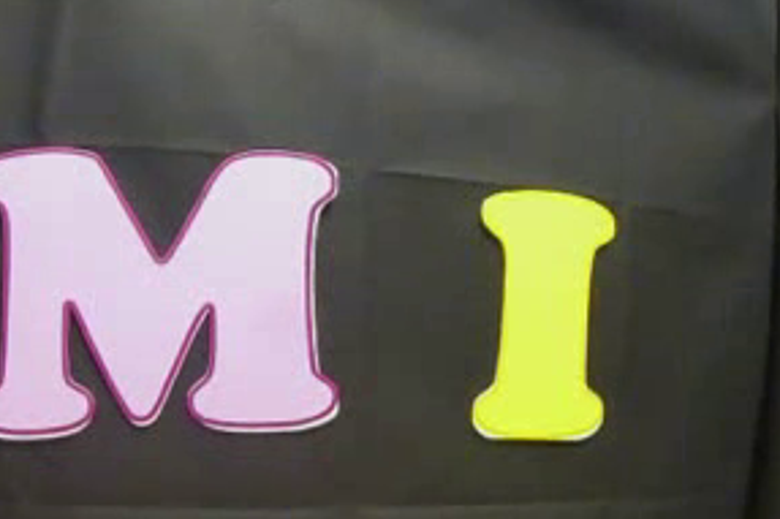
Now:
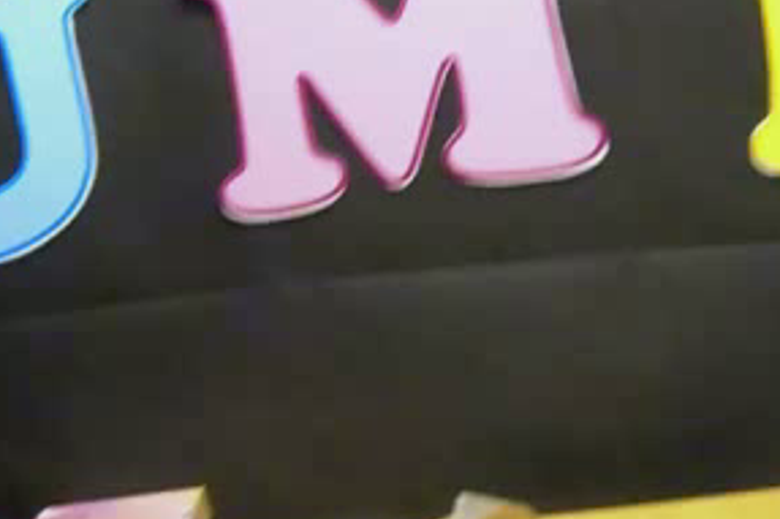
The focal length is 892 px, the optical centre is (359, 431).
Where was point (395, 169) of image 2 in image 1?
[141, 407]
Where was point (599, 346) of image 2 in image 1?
out of view
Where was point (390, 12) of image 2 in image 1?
[161, 252]
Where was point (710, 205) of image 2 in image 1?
[425, 466]
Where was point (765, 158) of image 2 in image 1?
[483, 424]
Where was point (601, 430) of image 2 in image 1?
out of view
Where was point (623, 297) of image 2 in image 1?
out of view
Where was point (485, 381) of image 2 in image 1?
out of view
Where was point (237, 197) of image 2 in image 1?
out of view
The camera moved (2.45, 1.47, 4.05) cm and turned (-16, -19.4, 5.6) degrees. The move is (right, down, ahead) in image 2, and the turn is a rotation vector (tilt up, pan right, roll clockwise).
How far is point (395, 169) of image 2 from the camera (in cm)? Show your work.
Match in image 1: (141, 407)
Lens distortion: too large to triangulate
Depth by eye ≈ 78.5 cm
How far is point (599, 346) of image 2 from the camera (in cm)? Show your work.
Match in image 1: out of view, so can't triangulate
Depth by eye ≈ 84.6 cm
